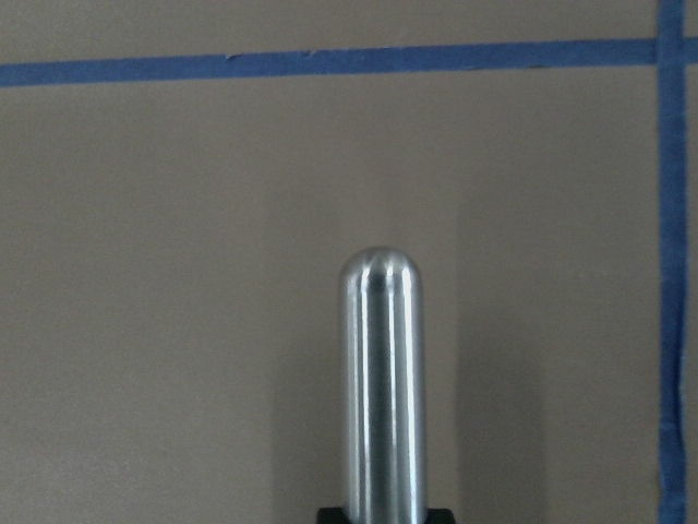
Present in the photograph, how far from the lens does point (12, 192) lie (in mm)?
223

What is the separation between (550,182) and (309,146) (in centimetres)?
9.7

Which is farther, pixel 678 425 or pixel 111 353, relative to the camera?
pixel 111 353

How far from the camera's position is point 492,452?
0.201 m

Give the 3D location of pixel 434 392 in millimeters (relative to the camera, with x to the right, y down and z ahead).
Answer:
(34, 51, 204)

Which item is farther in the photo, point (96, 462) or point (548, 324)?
point (96, 462)

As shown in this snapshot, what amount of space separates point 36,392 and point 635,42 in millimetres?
288

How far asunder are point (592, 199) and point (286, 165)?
0.403 ft

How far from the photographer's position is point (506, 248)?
20.1 cm

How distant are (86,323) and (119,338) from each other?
0.016m

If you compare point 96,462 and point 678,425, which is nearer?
point 678,425

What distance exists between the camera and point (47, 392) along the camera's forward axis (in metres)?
0.222

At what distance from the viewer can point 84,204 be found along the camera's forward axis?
21.9 centimetres

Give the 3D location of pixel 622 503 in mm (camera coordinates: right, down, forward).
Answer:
(106, 93, 196)

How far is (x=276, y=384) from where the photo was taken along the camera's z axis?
21.1 centimetres

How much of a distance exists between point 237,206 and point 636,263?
161mm

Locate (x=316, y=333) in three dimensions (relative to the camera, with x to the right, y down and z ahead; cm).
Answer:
(-1.3, 2.8, 20.8)

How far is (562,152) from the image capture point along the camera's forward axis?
0.199 metres

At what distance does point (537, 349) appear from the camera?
0.200 meters

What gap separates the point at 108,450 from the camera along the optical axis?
0.718ft

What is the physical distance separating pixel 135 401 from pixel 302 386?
0.073 metres
